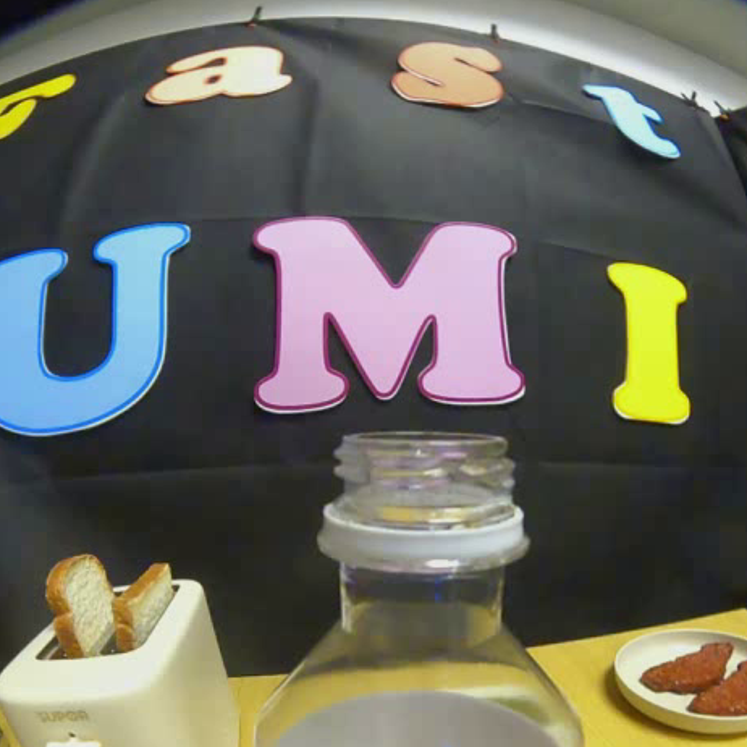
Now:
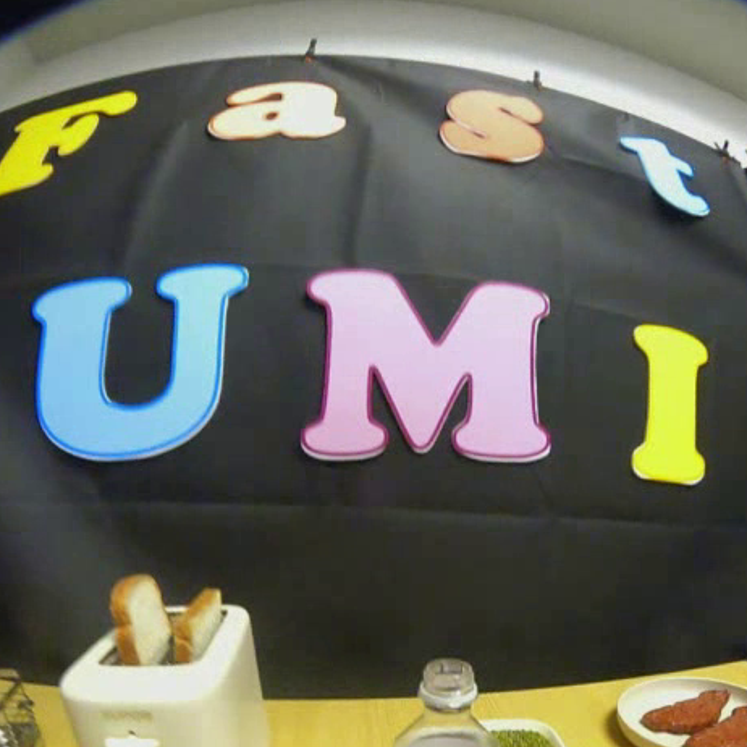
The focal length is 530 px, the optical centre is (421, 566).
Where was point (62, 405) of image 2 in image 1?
[1, 383]
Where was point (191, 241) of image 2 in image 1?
[129, 205]
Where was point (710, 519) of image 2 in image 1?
[698, 461]
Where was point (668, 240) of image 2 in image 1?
[639, 180]
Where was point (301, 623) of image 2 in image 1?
[268, 590]
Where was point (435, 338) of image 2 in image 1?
[394, 281]
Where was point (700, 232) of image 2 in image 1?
[672, 173]
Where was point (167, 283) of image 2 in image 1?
[104, 248]
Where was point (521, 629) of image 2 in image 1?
[503, 584]
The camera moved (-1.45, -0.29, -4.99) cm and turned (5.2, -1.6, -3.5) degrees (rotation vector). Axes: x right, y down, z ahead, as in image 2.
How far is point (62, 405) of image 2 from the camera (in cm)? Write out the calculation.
Match in image 1: (1, 383)
Lens distortion: too large to triangulate
Depth by eye ≈ 54.2 cm
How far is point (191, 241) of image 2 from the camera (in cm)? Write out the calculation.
Match in image 1: (129, 205)
Lens distortion: too large to triangulate
Depth by eye ≈ 55.1 cm
